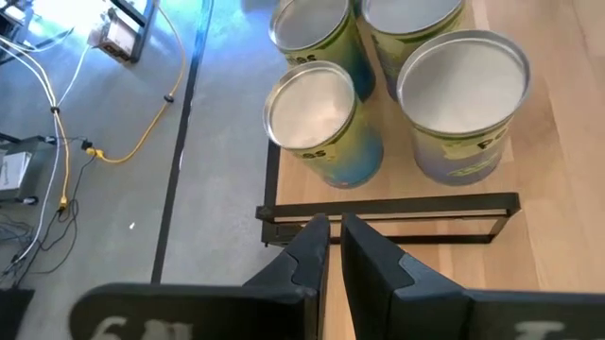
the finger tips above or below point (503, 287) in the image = above
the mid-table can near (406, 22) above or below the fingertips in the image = above
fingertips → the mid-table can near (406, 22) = 6.4 in
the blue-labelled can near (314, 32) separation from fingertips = 6.9 in
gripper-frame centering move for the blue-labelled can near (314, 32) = 0.1 in left, then 3.0 in up
